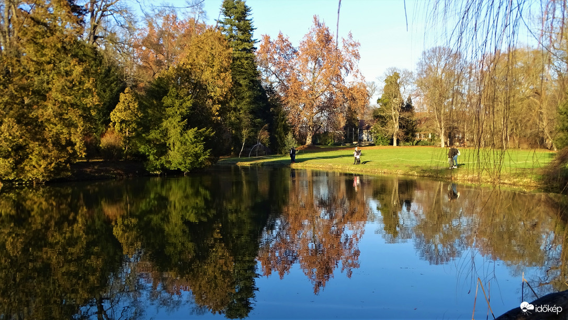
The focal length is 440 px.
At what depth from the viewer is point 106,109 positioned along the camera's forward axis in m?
29.4

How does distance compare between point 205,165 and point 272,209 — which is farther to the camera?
point 205,165

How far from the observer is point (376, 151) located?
50.2 m

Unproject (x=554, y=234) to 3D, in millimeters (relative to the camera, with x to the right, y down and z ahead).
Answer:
(5753, 1584, 9344)

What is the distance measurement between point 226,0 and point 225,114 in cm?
2153

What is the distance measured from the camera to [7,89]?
64.3 feet

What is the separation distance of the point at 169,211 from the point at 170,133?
51.2ft

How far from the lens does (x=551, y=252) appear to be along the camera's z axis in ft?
25.7

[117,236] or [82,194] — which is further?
[82,194]

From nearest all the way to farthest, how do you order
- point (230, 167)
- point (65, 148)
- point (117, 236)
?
1. point (117, 236)
2. point (65, 148)
3. point (230, 167)

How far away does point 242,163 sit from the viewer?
40.8 m

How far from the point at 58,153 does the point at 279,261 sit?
17058mm

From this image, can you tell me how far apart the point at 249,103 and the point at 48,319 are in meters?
45.5

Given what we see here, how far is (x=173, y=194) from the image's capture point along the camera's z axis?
18.1m

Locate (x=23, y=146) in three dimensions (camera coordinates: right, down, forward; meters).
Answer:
(-12.03, -0.64, 20.28)

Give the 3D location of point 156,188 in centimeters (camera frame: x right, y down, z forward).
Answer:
(-596, 133, 2050)

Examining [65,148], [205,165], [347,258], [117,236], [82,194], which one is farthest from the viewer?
[205,165]

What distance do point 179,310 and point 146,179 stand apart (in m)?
21.5

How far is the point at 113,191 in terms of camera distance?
1867 cm

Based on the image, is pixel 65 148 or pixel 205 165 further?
pixel 205 165

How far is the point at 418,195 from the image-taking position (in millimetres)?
16781

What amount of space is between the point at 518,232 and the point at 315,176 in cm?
1749

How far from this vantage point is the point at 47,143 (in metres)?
20.8
